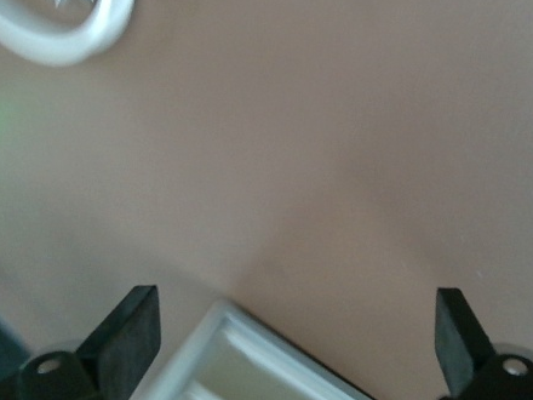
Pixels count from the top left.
(1) Side offset from my fingertips to the white curved clip located at (41,40) (cm)?
Solution: left 21.0
(2) Tool frame: the white curved clip located at (41,40)'s up/down offset from the tool axis (cm)?
Solution: up 11.8
(3) How far is it, along the gripper's heading, from the fingertips to the white curved clip located at (41,40) (cm)? Leave out the unit.
Solution: 20.6
